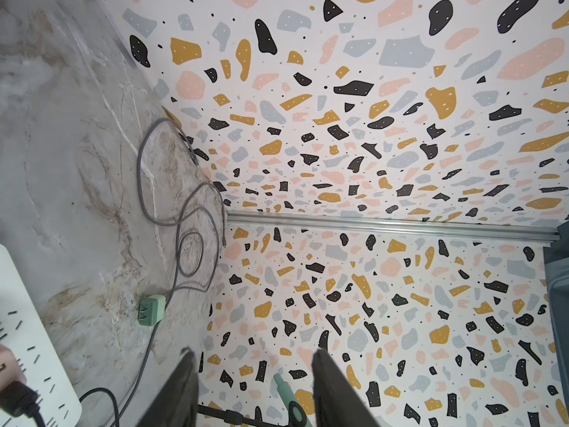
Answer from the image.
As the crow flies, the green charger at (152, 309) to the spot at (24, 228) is 231 millimetres.
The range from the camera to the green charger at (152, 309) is 414 millimetres.
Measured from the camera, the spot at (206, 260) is 686 millimetres away.
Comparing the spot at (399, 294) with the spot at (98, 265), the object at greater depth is the spot at (399, 294).
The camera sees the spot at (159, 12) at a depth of 336 millimetres.
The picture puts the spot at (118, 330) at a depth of 370 millimetres.
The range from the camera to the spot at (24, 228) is 233 millimetres.
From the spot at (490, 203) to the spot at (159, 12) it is 827 millimetres.
